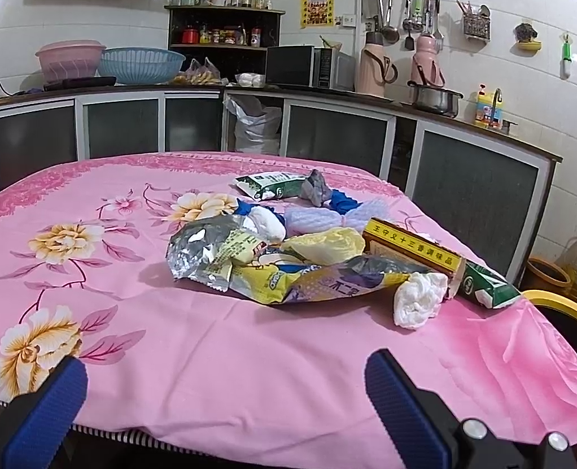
Q1. Check which of pixel (43, 442) and pixel (471, 201) is farther from the camera. Tell me briefly.
A1. Pixel (471, 201) sits farther back.

Q2. which of pixel (3, 372) and pixel (33, 106) does the camera see from farther away
Tell me briefly.
A2. Pixel (33, 106), I'd say.

Q3. What's the distance to pixel (174, 13) from the camera position? Measure in centimeters. Tell me briefly.
A3. 204.1 cm from the camera.

Q4. Please identify which of pixel (416, 160) and pixel (355, 252) is nearest the camera. Tell me briefly.
A4. Pixel (355, 252) is nearer the lens.

